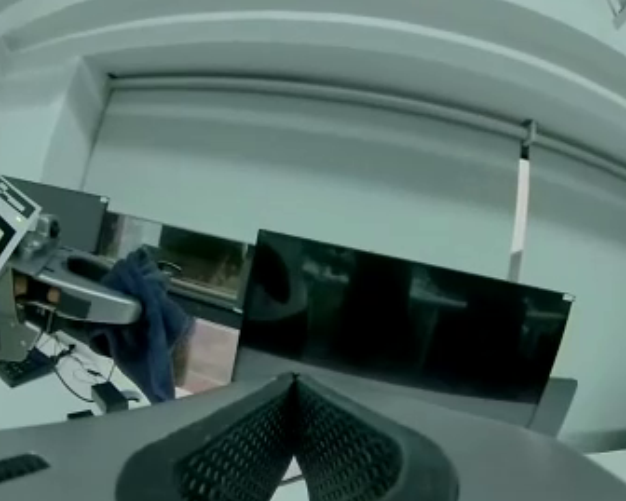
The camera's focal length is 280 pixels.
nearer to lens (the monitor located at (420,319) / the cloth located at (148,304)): The cloth.
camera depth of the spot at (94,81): 936mm.
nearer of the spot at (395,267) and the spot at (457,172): The spot at (395,267).
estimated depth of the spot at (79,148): 978mm.
